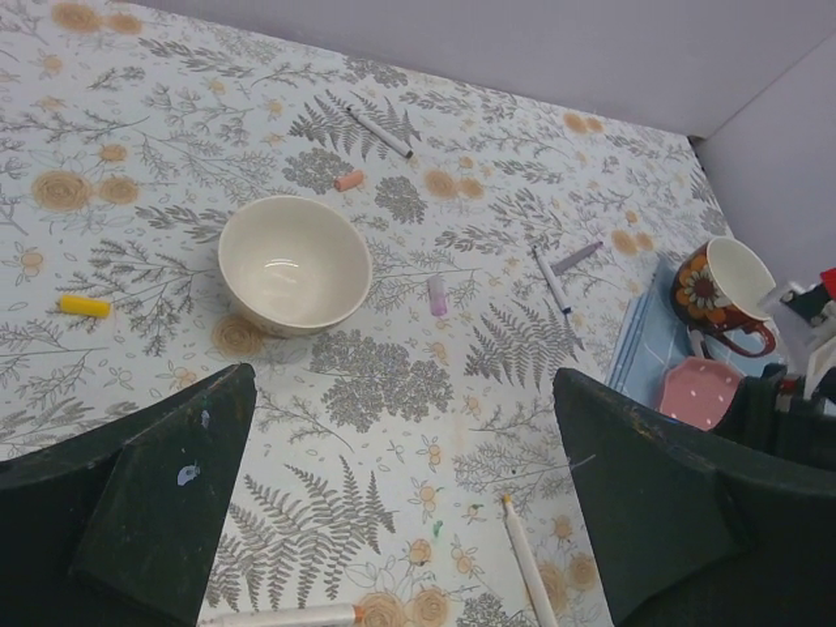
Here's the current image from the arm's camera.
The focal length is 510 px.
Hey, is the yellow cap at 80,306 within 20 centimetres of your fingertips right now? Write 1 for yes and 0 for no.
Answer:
0
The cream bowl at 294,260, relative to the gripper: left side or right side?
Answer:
I'd say left.
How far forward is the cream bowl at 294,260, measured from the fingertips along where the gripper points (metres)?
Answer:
0.232 metres from the fingertips.
